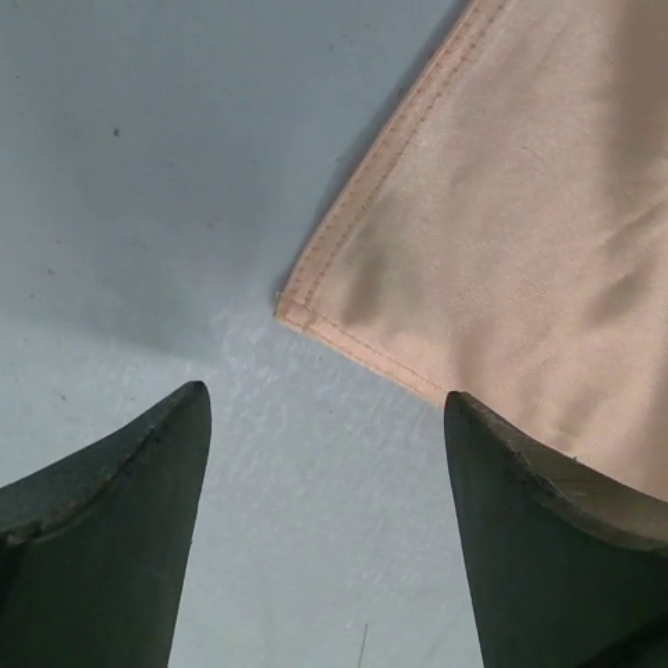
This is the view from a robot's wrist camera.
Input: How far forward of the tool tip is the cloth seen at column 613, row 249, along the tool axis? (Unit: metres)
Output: About 0.042 m.
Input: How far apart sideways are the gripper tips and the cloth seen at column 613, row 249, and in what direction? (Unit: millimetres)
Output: 80 mm right.
